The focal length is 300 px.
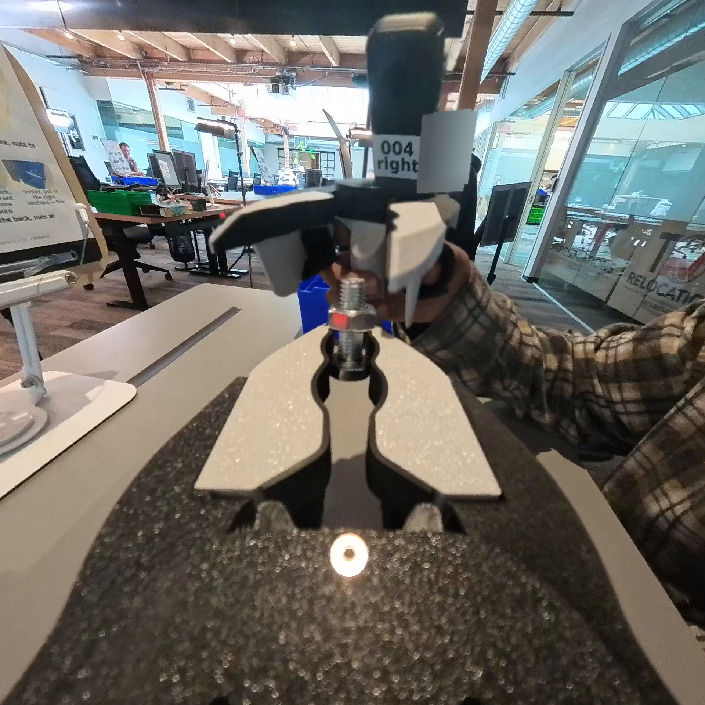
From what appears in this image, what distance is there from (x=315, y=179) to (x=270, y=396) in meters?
4.227

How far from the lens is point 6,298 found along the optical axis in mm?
268

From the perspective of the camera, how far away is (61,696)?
3.6 centimetres

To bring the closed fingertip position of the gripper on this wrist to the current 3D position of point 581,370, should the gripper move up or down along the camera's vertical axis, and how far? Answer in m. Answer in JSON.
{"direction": "down", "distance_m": 0.028}

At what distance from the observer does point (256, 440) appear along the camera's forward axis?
2.89 inches

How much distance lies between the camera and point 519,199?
5.168ft

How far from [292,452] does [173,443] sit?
29 millimetres

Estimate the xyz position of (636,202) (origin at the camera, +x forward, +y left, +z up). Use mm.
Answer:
(2420, -2320, 1224)

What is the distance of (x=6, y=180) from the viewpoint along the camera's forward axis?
27.8 cm

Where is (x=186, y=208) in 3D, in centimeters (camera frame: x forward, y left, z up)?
(219.8, 123.2, 107.1)

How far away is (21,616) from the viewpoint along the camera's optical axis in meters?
0.198

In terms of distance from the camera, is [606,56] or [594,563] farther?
[606,56]

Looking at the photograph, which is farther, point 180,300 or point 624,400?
point 180,300

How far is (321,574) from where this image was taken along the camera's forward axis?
47mm

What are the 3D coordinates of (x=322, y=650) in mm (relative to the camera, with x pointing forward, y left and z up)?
(40, 4, -40)

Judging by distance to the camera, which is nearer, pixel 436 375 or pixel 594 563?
pixel 594 563

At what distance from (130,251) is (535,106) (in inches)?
238.32

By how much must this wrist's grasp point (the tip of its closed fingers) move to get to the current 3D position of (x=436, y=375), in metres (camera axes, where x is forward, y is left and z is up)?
(-0.047, -0.028, -0.017)

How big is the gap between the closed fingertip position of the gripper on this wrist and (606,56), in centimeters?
466.8

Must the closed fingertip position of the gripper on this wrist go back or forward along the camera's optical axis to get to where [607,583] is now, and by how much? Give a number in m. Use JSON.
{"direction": "back", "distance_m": 0.093}

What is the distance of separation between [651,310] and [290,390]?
3.234 meters

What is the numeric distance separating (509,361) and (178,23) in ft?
17.469

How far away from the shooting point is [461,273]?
0.751 ft

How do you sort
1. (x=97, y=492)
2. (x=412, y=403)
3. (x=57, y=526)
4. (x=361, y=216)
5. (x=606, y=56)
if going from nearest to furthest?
1. (x=412, y=403)
2. (x=361, y=216)
3. (x=57, y=526)
4. (x=97, y=492)
5. (x=606, y=56)

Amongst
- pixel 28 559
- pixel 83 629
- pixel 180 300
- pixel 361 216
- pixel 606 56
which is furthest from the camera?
pixel 606 56

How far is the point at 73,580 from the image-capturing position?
21.6 cm

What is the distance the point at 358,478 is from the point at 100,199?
8.416 feet
